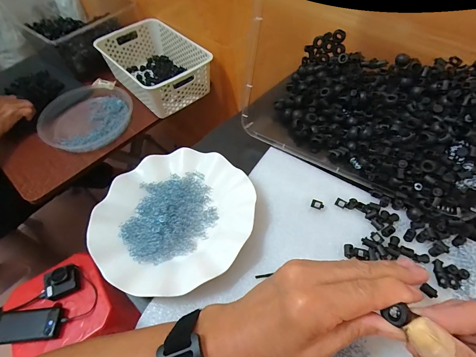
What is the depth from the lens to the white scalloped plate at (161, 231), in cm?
31.8
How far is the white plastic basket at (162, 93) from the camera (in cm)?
77.7
